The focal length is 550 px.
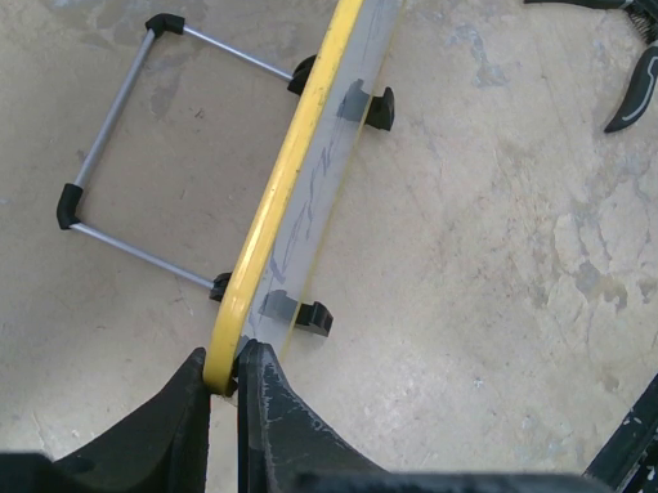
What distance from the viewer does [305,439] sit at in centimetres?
8.4

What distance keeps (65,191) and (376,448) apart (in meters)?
0.242

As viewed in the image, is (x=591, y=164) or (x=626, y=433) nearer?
(x=626, y=433)

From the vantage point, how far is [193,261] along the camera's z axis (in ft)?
1.068

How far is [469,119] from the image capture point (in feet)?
1.374

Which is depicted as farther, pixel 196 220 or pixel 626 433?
pixel 626 433

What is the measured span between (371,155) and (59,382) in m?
0.243

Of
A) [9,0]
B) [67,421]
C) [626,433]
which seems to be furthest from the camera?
[626,433]

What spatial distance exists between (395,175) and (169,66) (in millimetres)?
166

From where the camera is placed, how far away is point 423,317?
0.371m

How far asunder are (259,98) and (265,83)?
1.3 cm

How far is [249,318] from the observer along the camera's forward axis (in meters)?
0.116

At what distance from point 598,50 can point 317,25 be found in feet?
0.789

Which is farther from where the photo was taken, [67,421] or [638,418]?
[638,418]

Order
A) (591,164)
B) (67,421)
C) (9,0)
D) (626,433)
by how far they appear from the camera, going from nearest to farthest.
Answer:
(67,421) < (9,0) < (626,433) < (591,164)

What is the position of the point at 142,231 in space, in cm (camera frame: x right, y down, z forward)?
(-11.1, -0.9, 31.9)

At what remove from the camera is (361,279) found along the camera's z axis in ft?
1.185

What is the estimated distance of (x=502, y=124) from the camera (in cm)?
42.8

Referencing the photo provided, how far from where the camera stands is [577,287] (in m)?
0.419

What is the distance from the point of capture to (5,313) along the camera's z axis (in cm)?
28.3

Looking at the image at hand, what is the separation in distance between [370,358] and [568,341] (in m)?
0.152

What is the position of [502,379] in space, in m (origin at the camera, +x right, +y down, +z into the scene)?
(0.115, 0.089, 0.382)

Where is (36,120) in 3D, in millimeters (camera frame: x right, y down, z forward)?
(-173, -75, 311)
